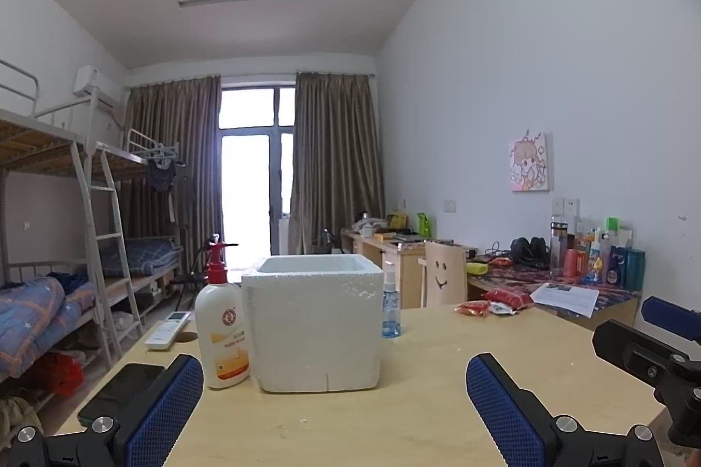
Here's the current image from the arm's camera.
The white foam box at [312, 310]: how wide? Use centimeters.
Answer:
17 cm
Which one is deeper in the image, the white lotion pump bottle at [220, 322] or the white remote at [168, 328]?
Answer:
the white remote
